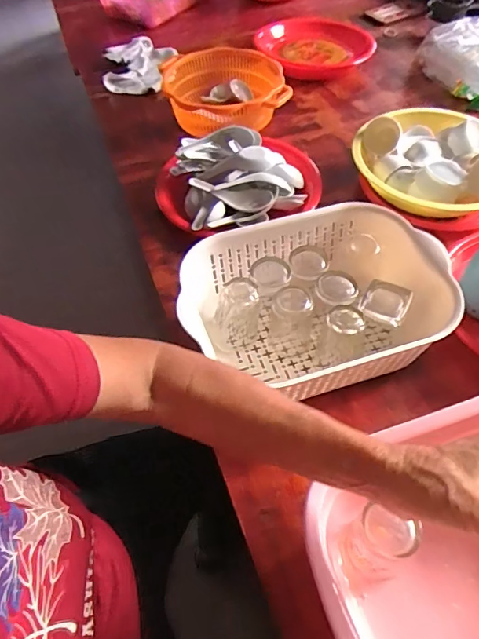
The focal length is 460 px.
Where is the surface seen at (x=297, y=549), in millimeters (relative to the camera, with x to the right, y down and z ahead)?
(55, 218, 437)

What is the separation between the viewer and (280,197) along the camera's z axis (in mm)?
700

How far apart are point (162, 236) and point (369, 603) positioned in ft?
1.769

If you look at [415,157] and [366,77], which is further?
[366,77]

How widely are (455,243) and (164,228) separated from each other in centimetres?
43.1

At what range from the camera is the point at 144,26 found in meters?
1.202

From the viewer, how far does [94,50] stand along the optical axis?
1.094 metres

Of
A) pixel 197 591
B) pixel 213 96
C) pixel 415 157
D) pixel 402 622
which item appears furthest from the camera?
pixel 213 96

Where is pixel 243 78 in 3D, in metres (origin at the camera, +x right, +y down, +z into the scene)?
(0.007, -0.489, 0.933)

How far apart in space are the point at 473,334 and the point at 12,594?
55.1 centimetres

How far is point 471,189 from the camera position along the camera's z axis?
0.665 m

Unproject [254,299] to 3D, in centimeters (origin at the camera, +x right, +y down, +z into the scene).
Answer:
(1.7, -2.3, 52.7)

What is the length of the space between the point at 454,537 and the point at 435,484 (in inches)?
8.18

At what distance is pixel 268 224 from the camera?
576 millimetres

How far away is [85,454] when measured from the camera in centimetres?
62.3

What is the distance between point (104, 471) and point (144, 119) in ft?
2.423

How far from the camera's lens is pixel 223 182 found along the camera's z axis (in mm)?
699

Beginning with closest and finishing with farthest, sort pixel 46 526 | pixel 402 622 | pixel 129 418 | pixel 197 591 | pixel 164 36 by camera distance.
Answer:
pixel 46 526, pixel 129 418, pixel 402 622, pixel 197 591, pixel 164 36

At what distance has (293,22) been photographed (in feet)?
3.621

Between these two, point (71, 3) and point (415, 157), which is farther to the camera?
point (71, 3)

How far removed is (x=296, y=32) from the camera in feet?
3.528

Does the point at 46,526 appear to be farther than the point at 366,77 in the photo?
No

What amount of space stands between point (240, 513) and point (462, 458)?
25.3cm
